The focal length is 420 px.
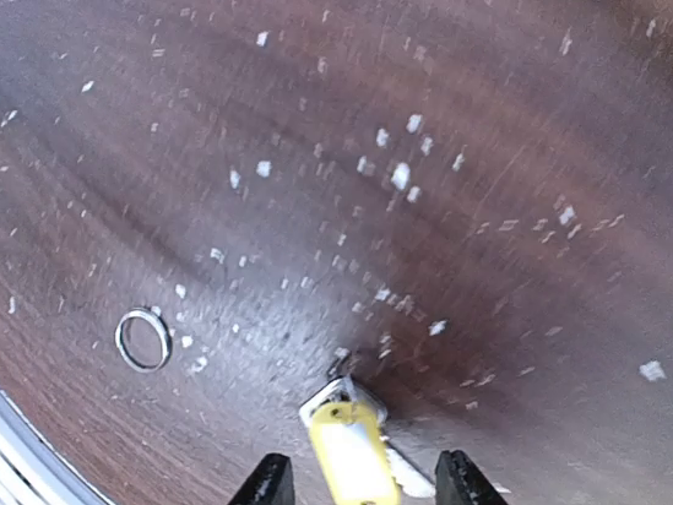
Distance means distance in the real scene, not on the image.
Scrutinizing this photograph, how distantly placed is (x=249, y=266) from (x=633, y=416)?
0.134 meters

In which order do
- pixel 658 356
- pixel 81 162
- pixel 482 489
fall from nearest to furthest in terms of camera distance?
pixel 482 489, pixel 658 356, pixel 81 162

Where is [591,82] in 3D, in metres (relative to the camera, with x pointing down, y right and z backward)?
(-0.050, 0.075, -0.099)

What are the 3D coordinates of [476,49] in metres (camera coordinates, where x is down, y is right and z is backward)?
(-0.058, 0.040, -0.105)

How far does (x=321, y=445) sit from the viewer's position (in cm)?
11.9

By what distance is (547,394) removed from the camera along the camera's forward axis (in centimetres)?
11.1

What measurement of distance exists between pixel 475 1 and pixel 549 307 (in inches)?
3.66

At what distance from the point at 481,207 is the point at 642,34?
0.267ft

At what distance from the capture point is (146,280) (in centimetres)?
13.1

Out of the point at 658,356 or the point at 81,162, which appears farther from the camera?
the point at 81,162

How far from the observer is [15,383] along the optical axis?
0.152m

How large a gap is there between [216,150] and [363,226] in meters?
0.051

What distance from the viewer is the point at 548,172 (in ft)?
0.344

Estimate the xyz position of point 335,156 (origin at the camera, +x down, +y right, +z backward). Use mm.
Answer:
(-27, 0, -115)

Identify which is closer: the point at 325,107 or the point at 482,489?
the point at 482,489

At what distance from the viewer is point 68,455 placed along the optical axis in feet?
0.491

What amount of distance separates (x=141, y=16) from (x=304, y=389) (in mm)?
141

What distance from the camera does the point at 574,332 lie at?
4.23 inches

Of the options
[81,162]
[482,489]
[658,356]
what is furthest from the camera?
[81,162]

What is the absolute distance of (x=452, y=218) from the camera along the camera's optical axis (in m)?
0.111

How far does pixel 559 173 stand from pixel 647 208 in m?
0.032

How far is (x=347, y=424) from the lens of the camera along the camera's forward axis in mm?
116
